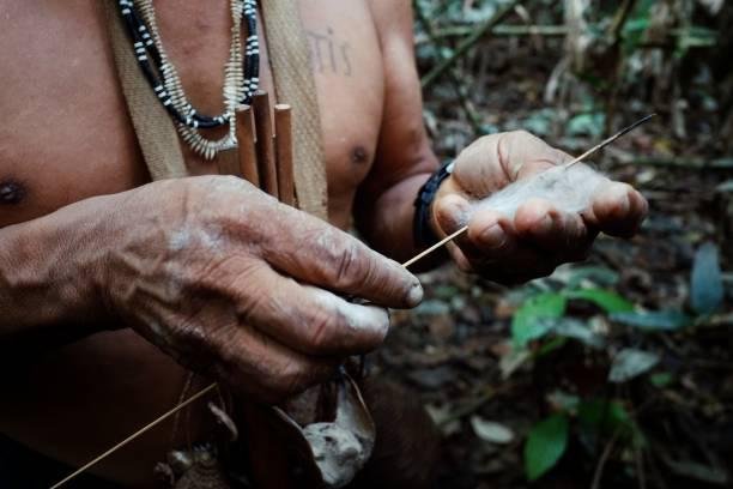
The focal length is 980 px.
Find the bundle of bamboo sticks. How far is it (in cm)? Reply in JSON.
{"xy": [262, 149], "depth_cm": 47.8}
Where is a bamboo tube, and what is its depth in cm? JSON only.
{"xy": [265, 143], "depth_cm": 47.6}
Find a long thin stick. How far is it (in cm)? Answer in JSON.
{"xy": [565, 167], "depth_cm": 49.9}
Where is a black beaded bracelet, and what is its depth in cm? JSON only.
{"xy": [425, 205], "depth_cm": 61.1}
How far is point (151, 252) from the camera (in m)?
0.435
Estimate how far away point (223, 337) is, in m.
0.429
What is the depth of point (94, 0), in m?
0.538
